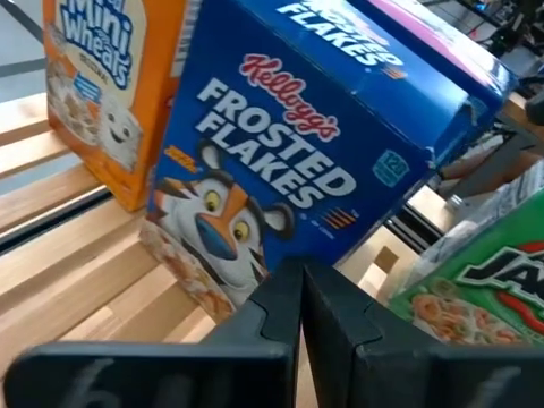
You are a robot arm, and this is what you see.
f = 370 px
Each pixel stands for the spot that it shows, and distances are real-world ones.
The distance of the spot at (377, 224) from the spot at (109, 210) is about 13.5 cm.
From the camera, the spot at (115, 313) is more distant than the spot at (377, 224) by 5.5 cm.
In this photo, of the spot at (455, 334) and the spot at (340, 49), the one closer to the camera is the spot at (340, 49).
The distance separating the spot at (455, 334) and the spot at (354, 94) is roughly 16.1 cm.
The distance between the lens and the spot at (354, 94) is 8.0 cm.
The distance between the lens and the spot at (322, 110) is 8.6 cm.
